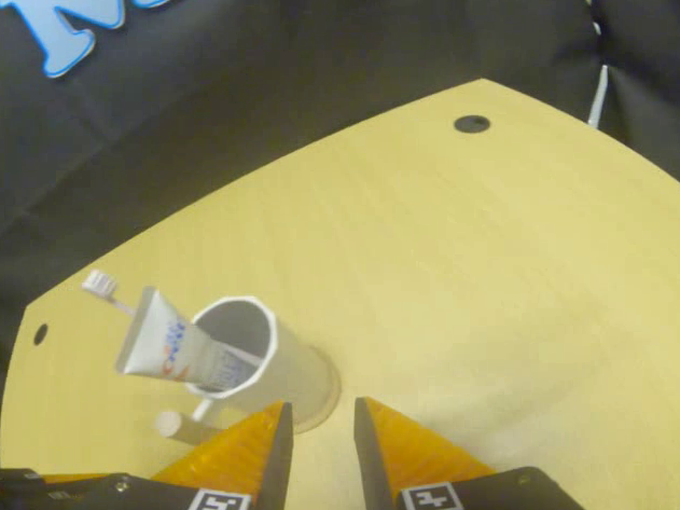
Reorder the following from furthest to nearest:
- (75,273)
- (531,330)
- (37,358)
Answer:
(75,273) > (37,358) > (531,330)

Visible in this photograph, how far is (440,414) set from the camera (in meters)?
0.201

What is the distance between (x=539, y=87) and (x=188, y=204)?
0.701 m

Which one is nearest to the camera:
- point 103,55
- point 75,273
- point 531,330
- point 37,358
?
point 531,330

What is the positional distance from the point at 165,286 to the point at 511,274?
40.4cm

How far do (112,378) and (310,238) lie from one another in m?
0.311

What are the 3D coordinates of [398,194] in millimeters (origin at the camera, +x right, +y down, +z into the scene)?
(64, -75, 379)

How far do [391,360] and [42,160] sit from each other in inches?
25.46

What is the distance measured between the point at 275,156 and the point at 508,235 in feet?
1.413

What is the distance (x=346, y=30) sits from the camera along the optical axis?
0.447m

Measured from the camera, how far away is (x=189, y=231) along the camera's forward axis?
0.512 meters

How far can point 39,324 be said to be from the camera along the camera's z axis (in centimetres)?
54.3

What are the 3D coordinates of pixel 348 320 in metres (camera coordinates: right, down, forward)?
(0.008, 0.060, 0.286)

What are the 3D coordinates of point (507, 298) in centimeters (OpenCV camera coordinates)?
(12.5, 3.3, 24.3)

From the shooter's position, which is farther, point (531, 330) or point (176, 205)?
point (176, 205)

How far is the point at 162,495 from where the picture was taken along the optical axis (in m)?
0.059

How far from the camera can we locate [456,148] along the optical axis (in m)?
0.402

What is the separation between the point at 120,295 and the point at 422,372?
459 mm

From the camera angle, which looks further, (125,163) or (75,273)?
(75,273)

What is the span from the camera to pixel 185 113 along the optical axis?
18.73 inches

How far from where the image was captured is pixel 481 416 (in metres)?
0.188

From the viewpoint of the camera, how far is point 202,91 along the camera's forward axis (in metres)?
0.457

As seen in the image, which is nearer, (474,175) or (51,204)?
(474,175)
